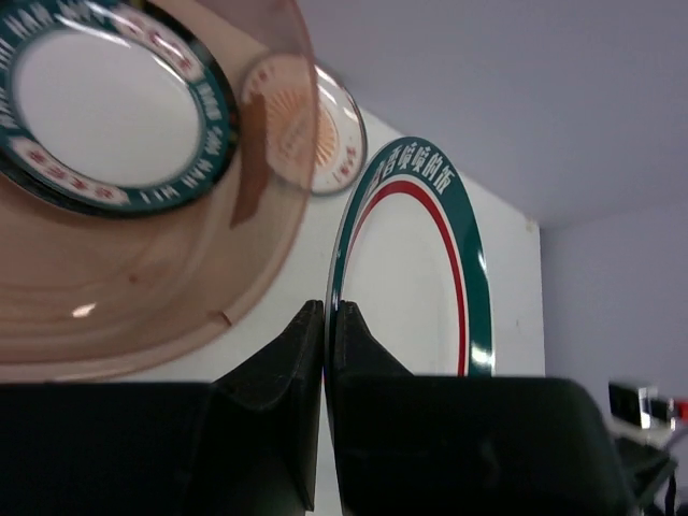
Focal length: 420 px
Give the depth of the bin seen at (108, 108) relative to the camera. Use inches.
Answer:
approximately 14.1 in
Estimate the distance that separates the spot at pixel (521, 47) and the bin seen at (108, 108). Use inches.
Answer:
approximately 18.2 in
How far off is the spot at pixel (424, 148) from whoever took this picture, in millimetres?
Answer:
approximately 224 mm
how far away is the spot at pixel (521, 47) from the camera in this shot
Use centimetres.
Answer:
approximately 50.7 cm
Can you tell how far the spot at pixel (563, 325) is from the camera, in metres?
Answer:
approximately 0.894 m
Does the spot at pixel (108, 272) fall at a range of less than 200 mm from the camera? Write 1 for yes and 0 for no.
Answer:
0
